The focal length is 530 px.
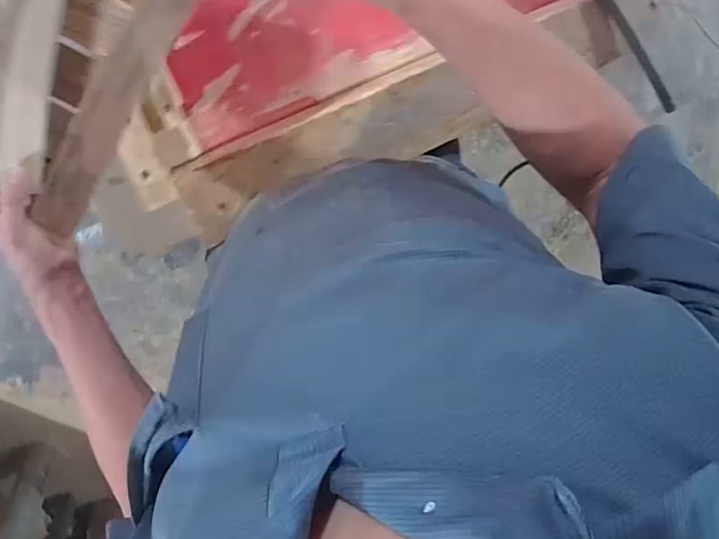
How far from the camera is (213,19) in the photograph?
0.535 meters

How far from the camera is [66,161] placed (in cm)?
39.6

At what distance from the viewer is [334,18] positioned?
22.59 inches

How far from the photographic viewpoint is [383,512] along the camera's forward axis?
19.4cm

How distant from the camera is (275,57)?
569mm

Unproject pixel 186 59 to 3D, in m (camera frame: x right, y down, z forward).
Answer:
(-0.195, -0.240, 0.547)

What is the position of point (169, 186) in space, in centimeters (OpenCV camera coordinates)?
(-21.8, -9.3, 57.4)

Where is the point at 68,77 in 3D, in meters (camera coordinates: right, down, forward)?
(-0.241, -0.156, 0.369)

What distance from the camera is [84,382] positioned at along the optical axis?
43.2 cm

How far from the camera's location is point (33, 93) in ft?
1.144

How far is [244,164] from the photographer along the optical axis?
1.851ft

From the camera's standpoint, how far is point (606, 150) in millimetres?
317
